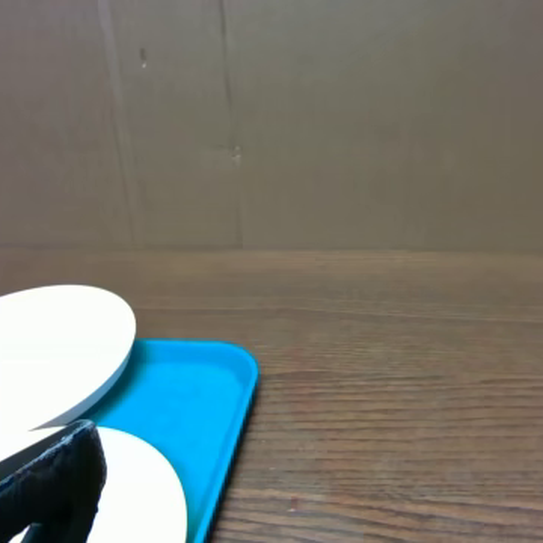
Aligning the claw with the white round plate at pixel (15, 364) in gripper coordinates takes 10.4 inches left and 6.5 inches down.
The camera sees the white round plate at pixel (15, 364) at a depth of 15.8 inches.
